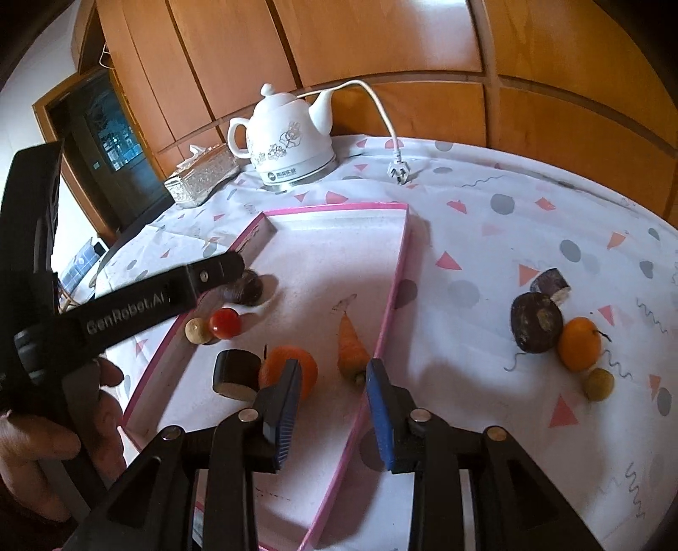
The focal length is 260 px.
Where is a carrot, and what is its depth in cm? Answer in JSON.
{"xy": [354, 358], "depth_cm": 16.2}
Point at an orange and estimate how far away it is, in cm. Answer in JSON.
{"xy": [274, 364], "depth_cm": 15.1}
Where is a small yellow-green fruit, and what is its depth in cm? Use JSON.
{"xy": [198, 333], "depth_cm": 21.1}
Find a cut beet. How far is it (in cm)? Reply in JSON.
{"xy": [535, 314], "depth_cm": 14.7}
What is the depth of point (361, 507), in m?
0.115
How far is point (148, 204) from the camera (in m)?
3.160
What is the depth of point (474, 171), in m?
0.324
